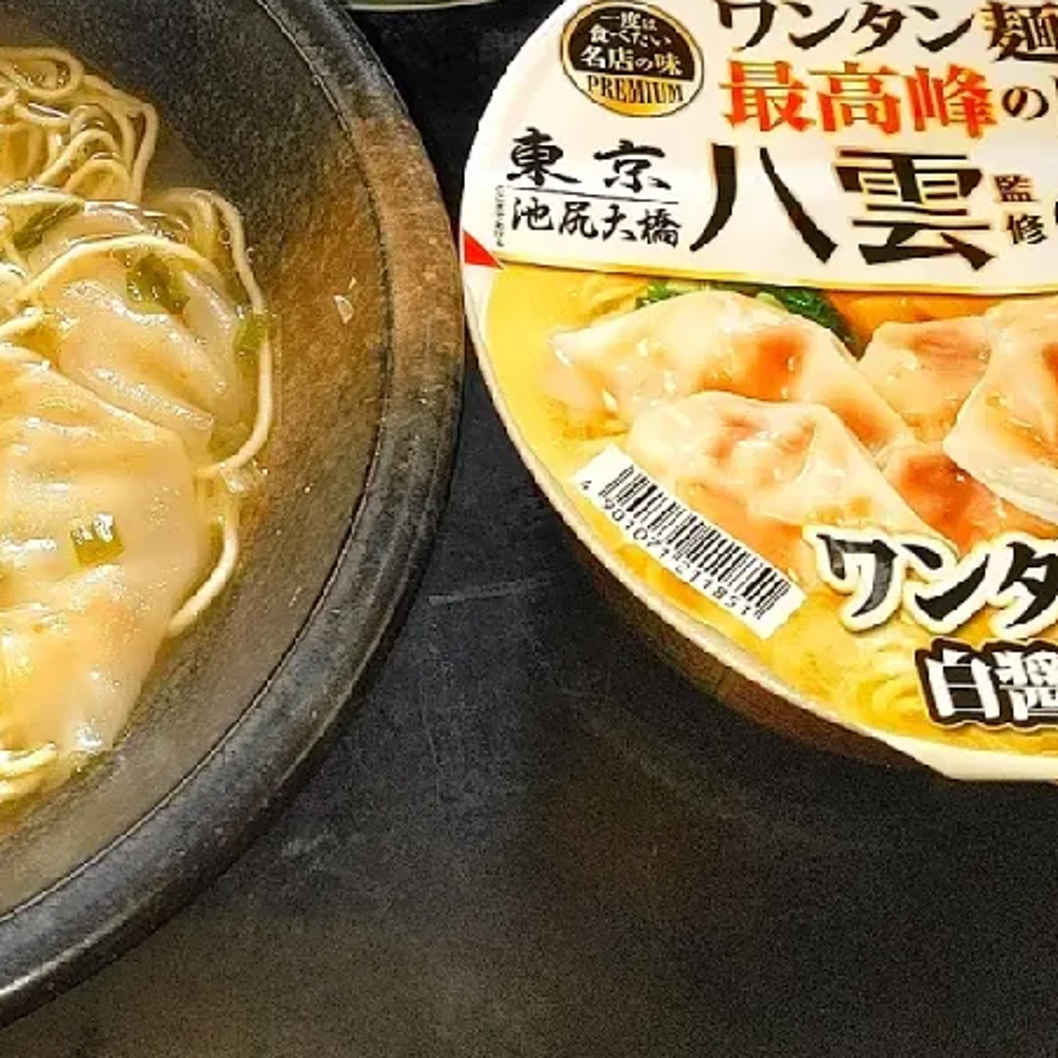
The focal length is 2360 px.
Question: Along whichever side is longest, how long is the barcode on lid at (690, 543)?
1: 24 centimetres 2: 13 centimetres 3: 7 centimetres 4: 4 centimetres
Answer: 4: 4 centimetres

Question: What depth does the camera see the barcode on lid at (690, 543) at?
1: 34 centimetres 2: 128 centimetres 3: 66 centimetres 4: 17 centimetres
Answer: 1: 34 centimetres

